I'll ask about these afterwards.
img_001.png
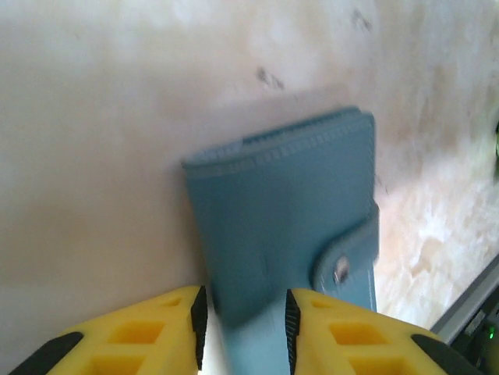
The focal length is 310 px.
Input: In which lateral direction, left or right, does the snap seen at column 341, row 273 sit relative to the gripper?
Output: Measured against the claw, the snap seen at column 341, row 273 lies right.
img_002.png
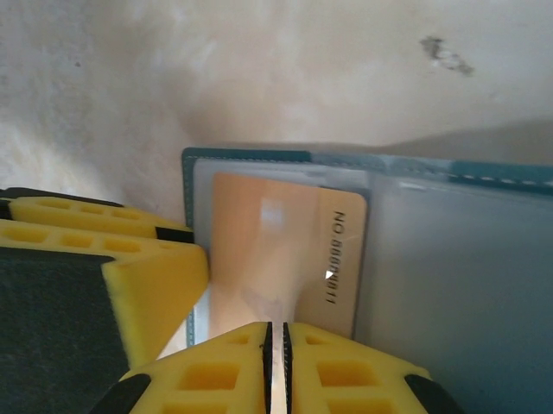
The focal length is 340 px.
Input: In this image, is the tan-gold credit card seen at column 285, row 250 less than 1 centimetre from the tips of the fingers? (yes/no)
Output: no
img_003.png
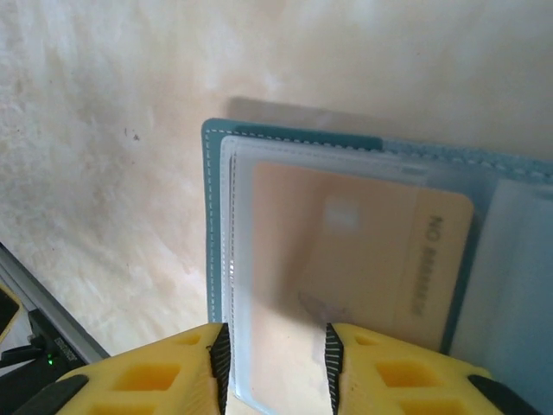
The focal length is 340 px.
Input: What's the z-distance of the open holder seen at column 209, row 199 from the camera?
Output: The distance between the lens and the open holder seen at column 209, row 199 is 11.5 centimetres.
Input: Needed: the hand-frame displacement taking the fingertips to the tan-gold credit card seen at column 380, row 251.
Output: The TCP reaches the tan-gold credit card seen at column 380, row 251 after a tool-frame translation of 2.4 centimetres right, 3.0 centimetres up and 0.2 centimetres back.
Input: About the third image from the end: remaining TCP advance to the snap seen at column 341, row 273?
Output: Moving straight along its axis, the tool tip reaches the level of the snap seen at column 341, row 273 after 1.9 centimetres.
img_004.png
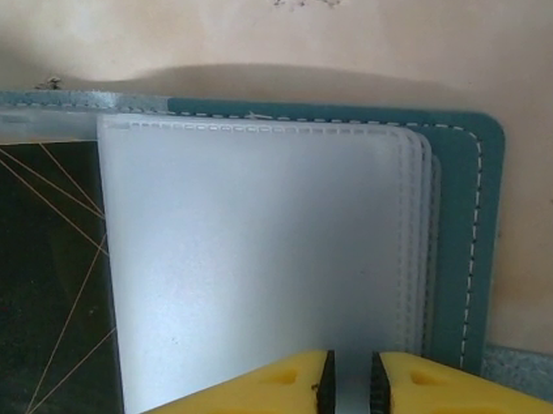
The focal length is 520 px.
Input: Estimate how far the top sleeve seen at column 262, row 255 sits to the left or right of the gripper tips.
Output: The horizontal offset in the image from the tool tip to the top sleeve seen at column 262, row 255 is 1.7 centimetres left.
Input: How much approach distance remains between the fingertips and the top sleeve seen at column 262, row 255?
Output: Looking down the gripper's axis, the fingertips are behind the top sleeve seen at column 262, row 255 by 0.8 centimetres.
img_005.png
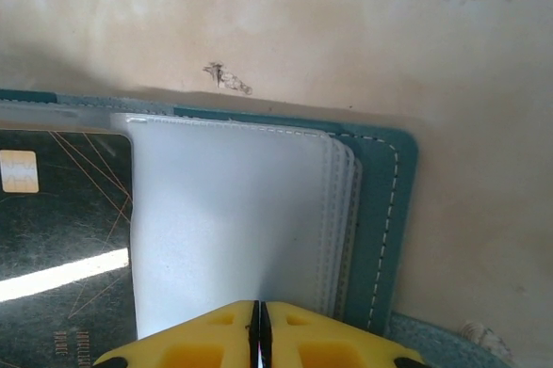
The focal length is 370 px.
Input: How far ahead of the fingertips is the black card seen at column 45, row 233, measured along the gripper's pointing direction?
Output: The along-axis distance from the fingertips to the black card seen at column 45, row 233 works out to 1.4 centimetres.
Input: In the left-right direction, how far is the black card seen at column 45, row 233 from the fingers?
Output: To line the gripper up with the black card seen at column 45, row 233, it needs to move 5.8 centimetres left.
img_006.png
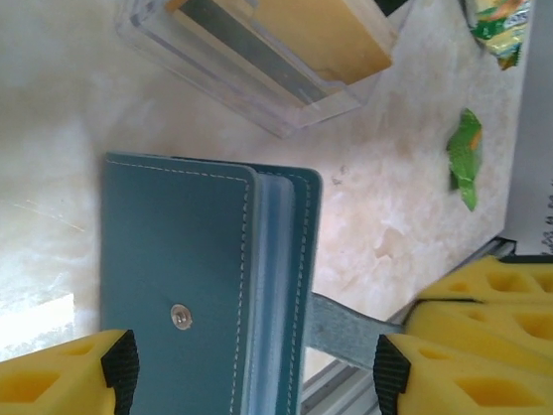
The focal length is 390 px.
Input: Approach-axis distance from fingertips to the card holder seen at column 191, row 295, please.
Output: The approach depth from the fingertips to the card holder seen at column 191, row 295 is about 3.4 centimetres.
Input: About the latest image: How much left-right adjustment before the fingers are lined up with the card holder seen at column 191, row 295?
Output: For the fingers to line up with the card holder seen at column 191, row 295, the hand should shift 2.2 centimetres left.
